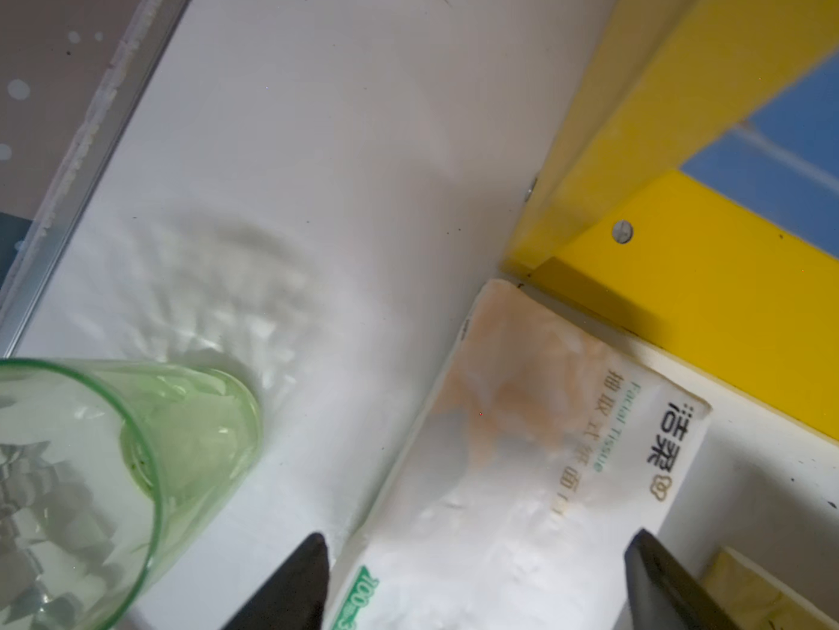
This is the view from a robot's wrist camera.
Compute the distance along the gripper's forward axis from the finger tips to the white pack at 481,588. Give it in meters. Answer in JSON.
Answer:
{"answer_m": 0.018}
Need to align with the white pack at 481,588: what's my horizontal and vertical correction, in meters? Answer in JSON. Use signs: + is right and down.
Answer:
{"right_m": 0.001, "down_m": 0.044}
